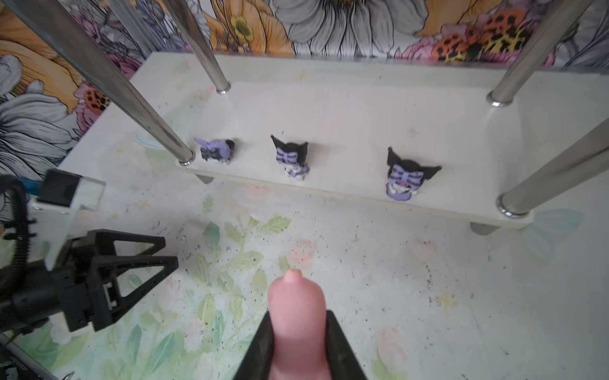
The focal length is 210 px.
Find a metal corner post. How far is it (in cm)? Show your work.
Pixel: (544, 38)
Endpoints: (528, 41), (547, 56)
Size in the image = sqrt((547 - 528)^2 + (56 - 41)^2) = 24 px
Actual size: about 2.6 cm
Distance from the camera = focal length * actual size / size in the image = 210 * 2.6 / 24 = 22.8 cm
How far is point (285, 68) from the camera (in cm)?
52.3
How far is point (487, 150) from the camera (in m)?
0.275
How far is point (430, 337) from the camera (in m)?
0.262
